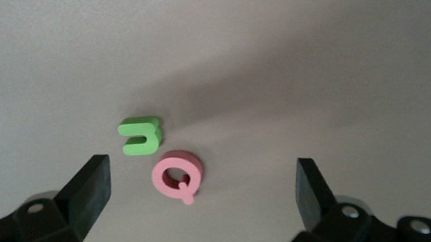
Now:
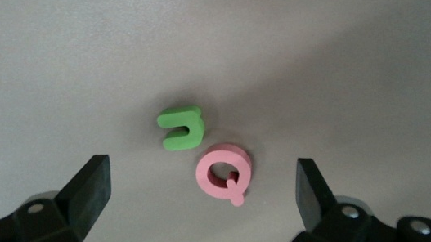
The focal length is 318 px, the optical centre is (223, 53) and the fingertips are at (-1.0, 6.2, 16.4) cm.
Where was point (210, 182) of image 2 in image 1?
[164, 184]
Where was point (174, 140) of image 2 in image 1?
[133, 147]
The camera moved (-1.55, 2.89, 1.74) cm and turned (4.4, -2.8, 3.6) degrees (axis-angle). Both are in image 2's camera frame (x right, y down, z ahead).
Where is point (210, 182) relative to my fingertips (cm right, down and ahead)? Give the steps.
In image 1: (164, 184)
Lens distortion: small
With the camera's turn undone = (164, 184) rotated by (-4.4, 2.8, -3.6) degrees = (187, 216)
Disparity in y = 216 - 182 = 34 px
Pixels from centre = 216 - 53 = 163 px
Depth = (focal length * move down - pixels from centre * move ahead) / disparity = (318 * 2.89 - 163 * 1.74) / 34 = (919.02 - 283.62) / 34 = 635.4 / 34 = 18.7 cm
Right of the camera = (x - centre x) * depth / focal length = (210 - 223) * 18.7 / 318 = -0.8 cm
Down from the camera = (y - centre y) * depth / focal length = (182 - 53) * 18.7 / 318 = 7.6 cm
From the fingertips = (right, down, depth) - fingertips = (-0.8, 7.6, 18.7) - (-1.0, 6.2, 16.4) = (0.2, 1.4, 2.3) cm
If I closed now, would that point be between the fingertips? no
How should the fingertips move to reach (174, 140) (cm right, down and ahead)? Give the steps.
In image 1: (133, 147)
Lens distortion: small
With the camera's turn undone = (133, 147) rotated by (-4.4, 2.8, -3.6) degrees = (154, 178)
Disparity in y = 178 - 140 = 38 px
Pixels from centre = 178 - 53 = 125 px
Depth = (focal length * move down - pixels from centre * move ahead) / disparity = (318 * 2.89 - 125 * 1.74) / 38 = (919.02 - 217.5) / 38 = 701.52 / 38 = 18.5 cm
Right of the camera = (x - centre x) * depth / focal length = (174 - 223) * 18.5 / 318 = -2.9 cm
Down from the camera = (y - centre y) * depth / focal length = (140 - 53) * 18.5 / 318 = 5.1 cm
From the fingertips = (right, down, depth) - fingertips = (-2.9, 5.1, 18.5) - (-1.0, 6.2, 16.4) = (-1.9, -1.1, 2.1) cm
If I closed now, would that point be between the fingertips? no
